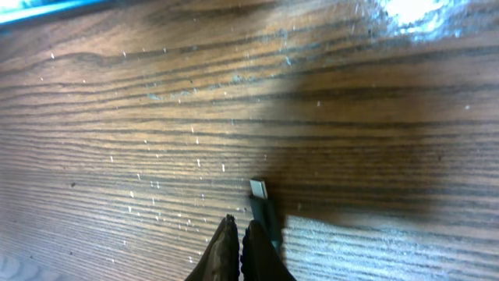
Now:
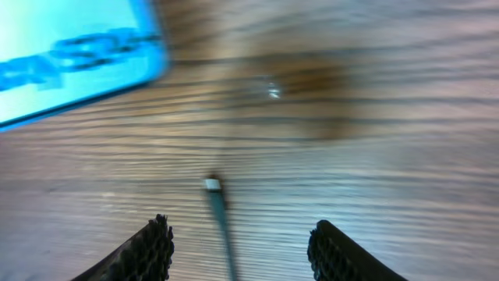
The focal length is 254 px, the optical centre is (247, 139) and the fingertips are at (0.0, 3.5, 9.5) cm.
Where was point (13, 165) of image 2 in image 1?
[39, 153]
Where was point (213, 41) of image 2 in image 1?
out of view
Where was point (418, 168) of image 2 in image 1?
out of view
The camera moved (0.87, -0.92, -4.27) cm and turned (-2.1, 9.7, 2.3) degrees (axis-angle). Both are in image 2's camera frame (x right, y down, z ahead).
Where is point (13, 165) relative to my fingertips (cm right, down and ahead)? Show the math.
Match in image 1: (39, 153)
Lens distortion: small
With the camera's turn undone = (39, 153) rotated by (2.1, -9.7, -2.3) degrees = (-44, 156)
Shift in x = -44 - 13 = -57 px
Pixels from centre = -44 - 247 = -291 px
Depth = (focal length * move right - pixels from centre * move ahead) / shift = (254 * 0.87 - (-291) * (-4.27)) / (-57) = (220.98 - 1242.57) / (-57) = -1021.59 / (-57) = 17.9 cm
Right of the camera ~ -16.7 cm
Down from the camera ~ 1.8 cm
Offset = (right, down, depth) - fingertips = (-16.7, 1.8, 17.9) - (0.0, 3.5, 9.5) = (-16.7, -1.7, 8.4) cm
Would the fingertips close on that exact spot? no
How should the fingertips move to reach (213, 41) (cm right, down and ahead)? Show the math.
Match in image 1: out of view, so can't triangulate
Depth ~ 12.4 cm
Right of the camera = (x - centre x) * depth / focal length = (213 - 247) * 12.4 / 254 = -1.7 cm
Down from the camera = (y - centre y) * depth / focal length = (41 - 139) * 12.4 / 254 = -4.8 cm
Offset = (right, down, depth) - fingertips = (-1.7, -4.8, 12.4) - (0.0, 3.5, 9.5) = (-1.7, -8.3, 2.9) cm
Would the fingertips close on that exact spot? no
